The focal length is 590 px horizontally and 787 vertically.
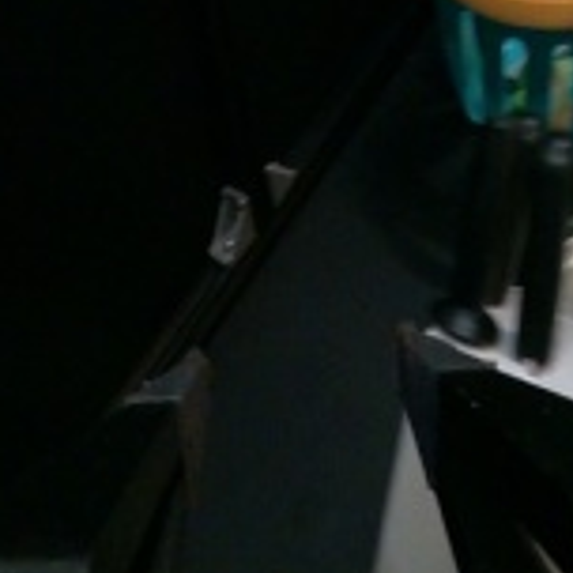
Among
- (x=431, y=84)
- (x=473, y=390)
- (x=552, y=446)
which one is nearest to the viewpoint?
(x=552, y=446)

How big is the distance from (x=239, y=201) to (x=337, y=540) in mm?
181

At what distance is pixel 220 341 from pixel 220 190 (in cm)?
7.8

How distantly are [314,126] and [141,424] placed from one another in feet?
1.26

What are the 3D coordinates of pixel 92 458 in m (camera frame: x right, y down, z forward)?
(-0.031, 0.021, 0.095)

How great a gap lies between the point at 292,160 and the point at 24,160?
21.6cm

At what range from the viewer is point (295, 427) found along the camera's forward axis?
1.161 ft

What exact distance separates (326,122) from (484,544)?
383 millimetres

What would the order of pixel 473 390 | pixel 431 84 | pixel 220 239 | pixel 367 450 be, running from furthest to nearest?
pixel 431 84
pixel 220 239
pixel 367 450
pixel 473 390

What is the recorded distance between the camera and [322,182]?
461 millimetres

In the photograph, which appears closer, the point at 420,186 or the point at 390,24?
the point at 420,186

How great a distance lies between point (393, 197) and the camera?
0.44 m

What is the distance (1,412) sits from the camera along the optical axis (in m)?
0.32

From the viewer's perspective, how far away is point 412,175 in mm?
449

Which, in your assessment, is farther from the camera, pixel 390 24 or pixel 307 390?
pixel 390 24

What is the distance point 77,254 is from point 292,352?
0.14 meters

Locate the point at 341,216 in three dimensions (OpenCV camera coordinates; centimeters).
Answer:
(4.1, -3.9, 43.9)

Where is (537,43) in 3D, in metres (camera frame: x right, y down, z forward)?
(0.152, -0.111, 0.354)

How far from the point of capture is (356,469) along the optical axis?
13.12 inches

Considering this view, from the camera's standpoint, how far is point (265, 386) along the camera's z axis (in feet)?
1.22

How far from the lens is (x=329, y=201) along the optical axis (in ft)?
1.47

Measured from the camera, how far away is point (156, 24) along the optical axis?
32.7cm

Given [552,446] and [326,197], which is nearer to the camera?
[552,446]
